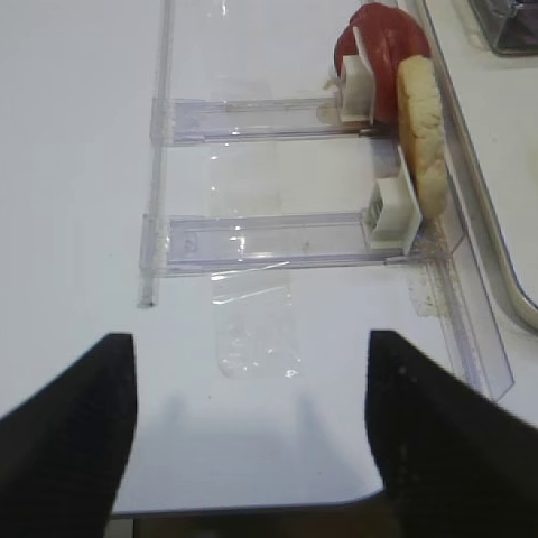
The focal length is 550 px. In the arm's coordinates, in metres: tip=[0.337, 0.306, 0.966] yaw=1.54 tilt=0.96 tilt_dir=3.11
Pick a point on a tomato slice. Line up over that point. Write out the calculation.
Tomato slice: at (395, 38)
Going straight down, the gripper lands at: (245, 495)
Offset right in the picture ≈ 0.090 m
Offset up in the picture ≈ 0.241 m
Picture right, in the arm's axes = (cos(yaw), sin(yaw)) = (cos(1.54), sin(1.54)) = (0.031, 1.000)
Picture up, in the arm's axes = (-sin(yaw), cos(yaw)) = (-1.000, 0.031)
Move = offset right · picture right + offset up · picture up = 0.090 · (0.031, 1.000) + 0.241 · (-1.000, 0.031) = (-0.238, 0.097) m
Target = tip + move = (0.337, 0.306) + (-0.238, 0.097) = (0.099, 0.403) m
Distance to move = √((-0.238)² + 0.097²) = 0.257 m
Already lined up (within 0.02 m)? 0.257 ≥ 0.02, so no
